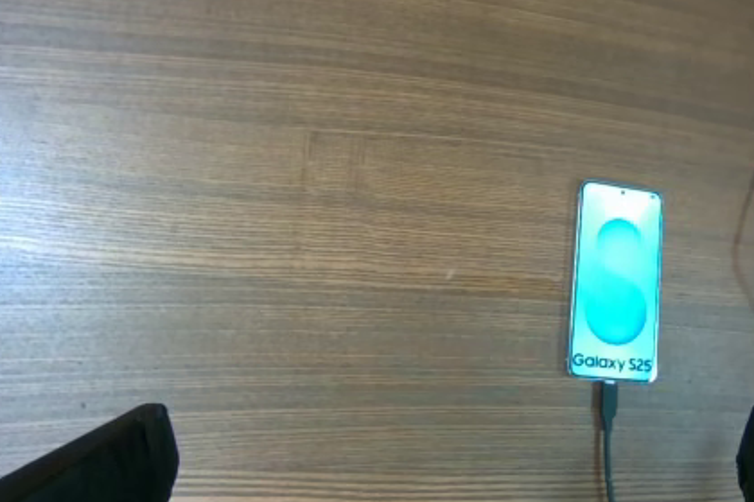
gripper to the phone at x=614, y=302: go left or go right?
right
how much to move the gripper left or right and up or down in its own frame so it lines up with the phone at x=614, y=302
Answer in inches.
right: 4.4 / down: 6.6
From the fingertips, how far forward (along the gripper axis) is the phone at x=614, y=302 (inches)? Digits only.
11.6
